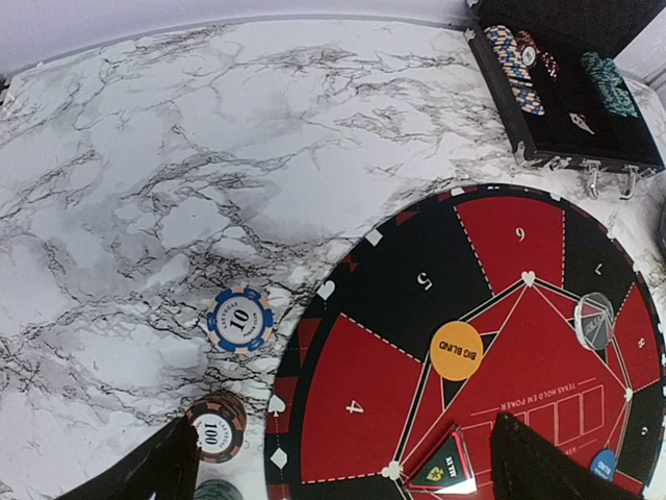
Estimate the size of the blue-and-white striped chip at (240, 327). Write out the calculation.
Actual size ≈ 3.9 cm
Endpoints: (240, 286), (240, 352)
Size in pixels = 352 - 286 = 66 px
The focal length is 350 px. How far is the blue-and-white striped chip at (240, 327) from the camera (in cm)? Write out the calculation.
Distance from the camera = focal length * actual size / size in pixels = 350 * 3.9 / 66 = 20.7 cm
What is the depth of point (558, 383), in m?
0.28
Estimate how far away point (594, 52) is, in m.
0.37
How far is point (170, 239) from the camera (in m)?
0.26
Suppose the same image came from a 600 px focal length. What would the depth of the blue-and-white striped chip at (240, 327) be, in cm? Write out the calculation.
Distance from the camera = focal length * actual size / size in pixels = 600 * 3.9 / 66 = 35.5 cm
